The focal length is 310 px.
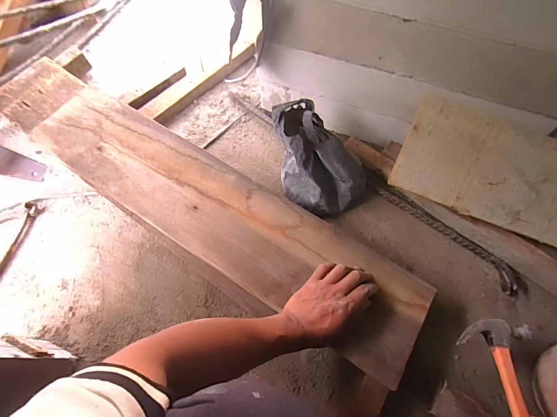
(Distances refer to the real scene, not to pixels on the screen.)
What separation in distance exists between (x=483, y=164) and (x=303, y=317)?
0.445 m

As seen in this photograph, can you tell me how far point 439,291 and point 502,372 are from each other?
171 mm

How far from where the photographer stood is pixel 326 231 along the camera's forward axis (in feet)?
1.891

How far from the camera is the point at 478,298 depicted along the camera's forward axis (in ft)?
1.970

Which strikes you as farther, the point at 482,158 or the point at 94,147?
the point at 94,147

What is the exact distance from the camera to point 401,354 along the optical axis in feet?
1.605

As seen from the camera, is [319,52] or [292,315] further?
[319,52]

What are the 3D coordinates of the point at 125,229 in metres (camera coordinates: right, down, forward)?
(-0.329, 0.046, 0.669)

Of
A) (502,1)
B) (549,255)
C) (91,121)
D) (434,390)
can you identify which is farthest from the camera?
(91,121)

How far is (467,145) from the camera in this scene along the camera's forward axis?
0.588 m

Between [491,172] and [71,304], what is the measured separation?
842 millimetres

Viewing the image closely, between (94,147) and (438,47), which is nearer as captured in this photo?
(438,47)

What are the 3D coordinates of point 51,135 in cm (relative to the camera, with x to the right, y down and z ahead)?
(-48.0, -15.4, 65.5)

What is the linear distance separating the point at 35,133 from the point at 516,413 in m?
0.991

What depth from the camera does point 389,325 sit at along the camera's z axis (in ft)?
1.651

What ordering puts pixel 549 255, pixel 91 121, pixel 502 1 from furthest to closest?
pixel 91 121, pixel 549 255, pixel 502 1

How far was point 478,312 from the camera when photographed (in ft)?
1.937

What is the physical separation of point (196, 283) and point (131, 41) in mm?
880

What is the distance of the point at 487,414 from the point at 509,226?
1.068 ft

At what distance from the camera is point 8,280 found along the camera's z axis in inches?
24.23

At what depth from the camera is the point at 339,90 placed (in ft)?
2.219

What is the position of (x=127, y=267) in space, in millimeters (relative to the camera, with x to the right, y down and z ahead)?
(-306, 119, 631)

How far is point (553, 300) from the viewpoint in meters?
0.598
